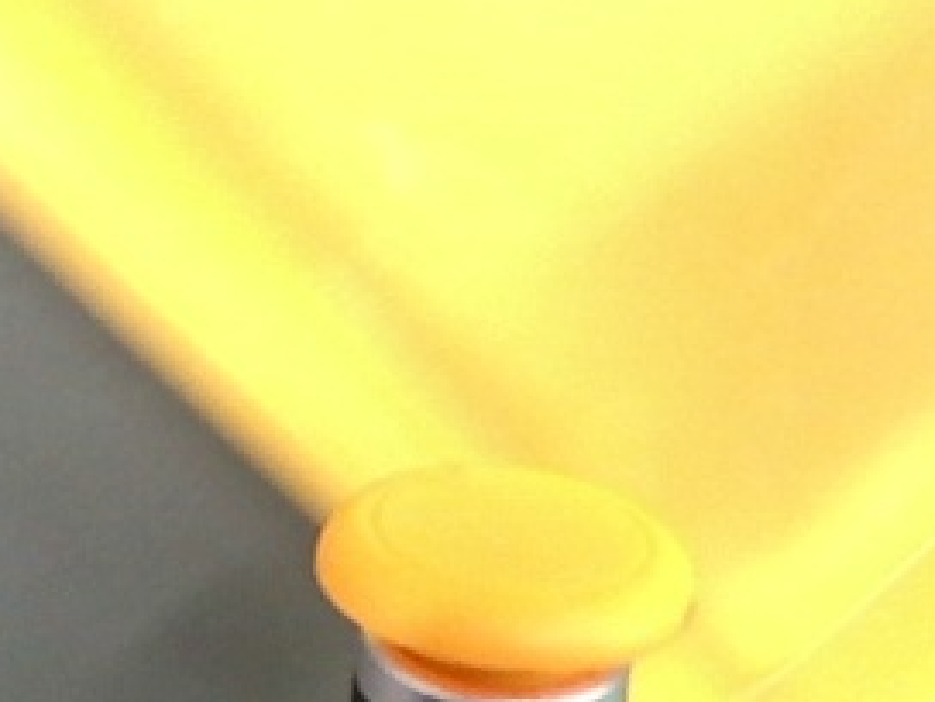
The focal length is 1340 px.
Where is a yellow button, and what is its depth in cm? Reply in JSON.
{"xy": [524, 579], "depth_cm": 13.2}
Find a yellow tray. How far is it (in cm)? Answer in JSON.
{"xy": [867, 70], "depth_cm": 26.0}
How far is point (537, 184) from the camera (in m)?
0.250
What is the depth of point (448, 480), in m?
0.150
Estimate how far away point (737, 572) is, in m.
0.290
